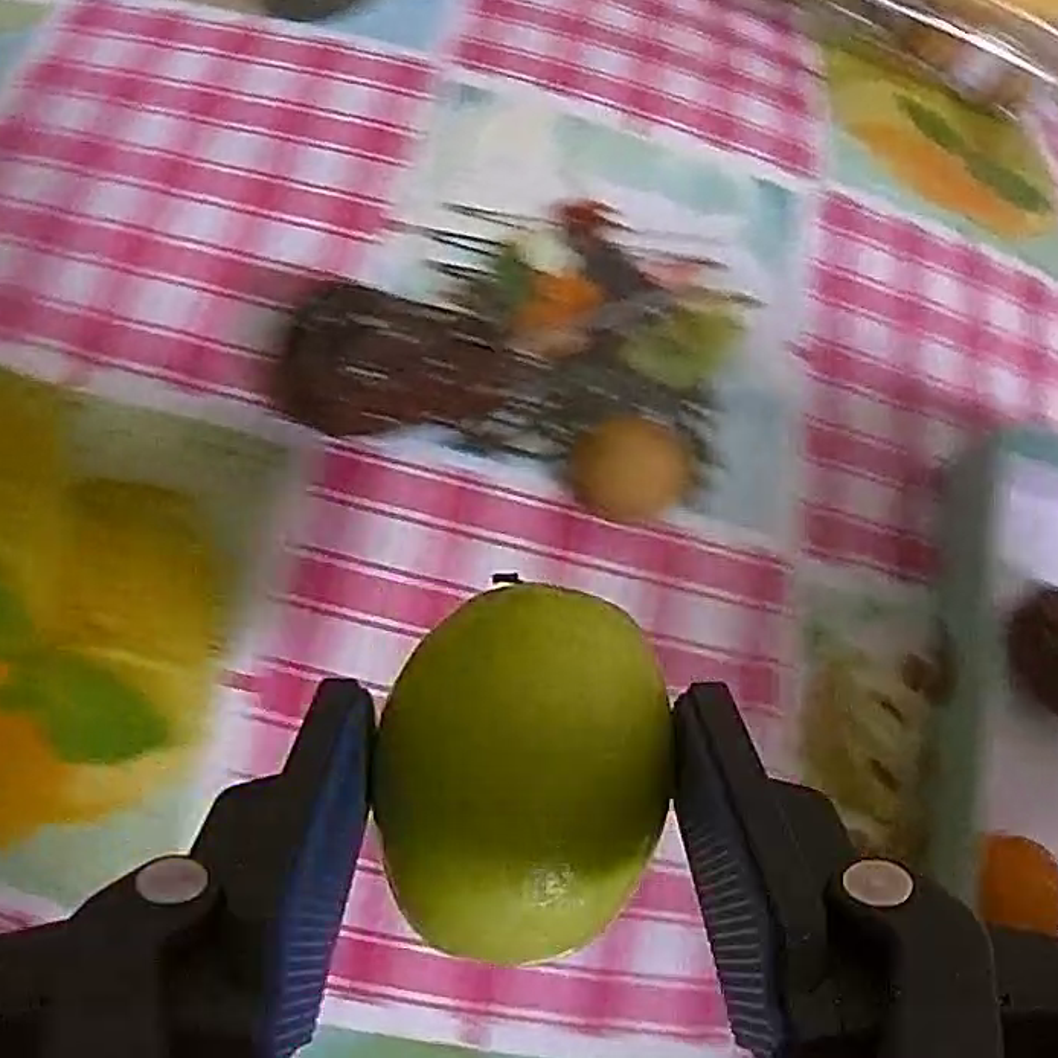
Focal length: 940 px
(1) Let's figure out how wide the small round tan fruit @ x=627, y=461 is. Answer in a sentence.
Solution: That'd be about 0.028 m.
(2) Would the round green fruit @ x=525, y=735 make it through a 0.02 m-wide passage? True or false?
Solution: false
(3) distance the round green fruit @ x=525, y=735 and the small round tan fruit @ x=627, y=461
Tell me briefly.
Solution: Roughly 0.122 m.
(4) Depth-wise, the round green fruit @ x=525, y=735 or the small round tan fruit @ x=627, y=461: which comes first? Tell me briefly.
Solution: The round green fruit, by the look of it.
